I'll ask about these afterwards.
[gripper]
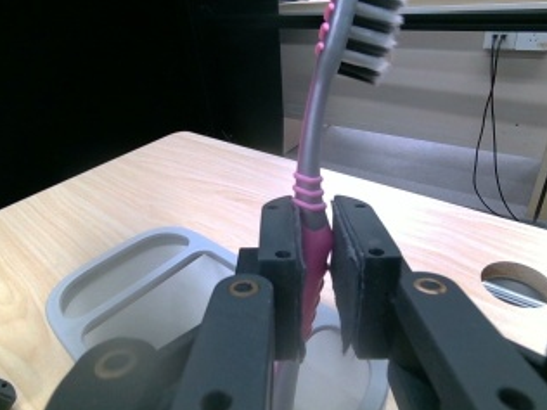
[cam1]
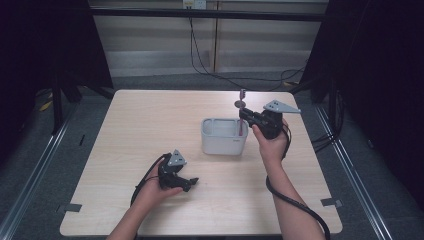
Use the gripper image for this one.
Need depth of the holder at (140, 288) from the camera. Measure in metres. 0.174 m
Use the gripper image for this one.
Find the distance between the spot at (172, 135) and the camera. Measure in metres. 0.660 m
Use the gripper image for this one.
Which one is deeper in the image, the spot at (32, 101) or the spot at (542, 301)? The spot at (32, 101)
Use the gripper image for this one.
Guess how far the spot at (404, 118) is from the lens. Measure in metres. 1.498 m
